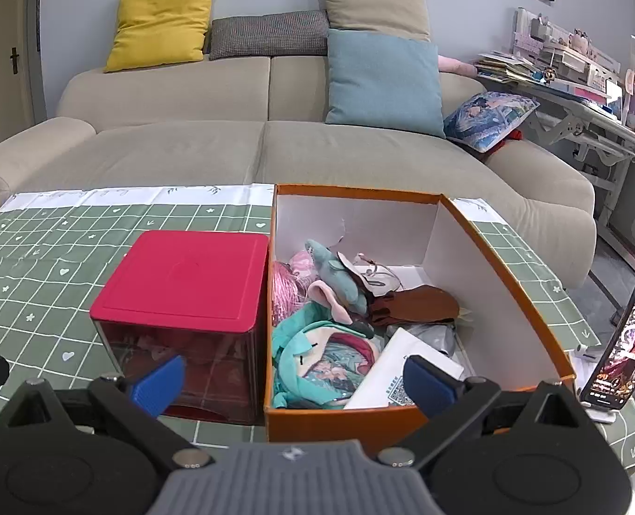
Depth estimate for the grey-blue plush seen at <335, 273>, please. A rough figure will do. Write numbers in words. Answer: Three hundred thirty-nine millimetres.
How far back from the lens is the beige sofa seen at <254, 147>? A rough figure will do. Write numbers in words. Answer: Eight hundred eighty-eight millimetres.
which of the teal plush seen at <324, 357> and the green checked tablecloth seen at <35, 278> does the camera see from farther away Answer: The green checked tablecloth.
Where along the depth axis is the brown pouch seen at <422, 303>, counting from the camera? A rough figure will do. Write numbers in words. Answer: Three hundred fifty-four millimetres.
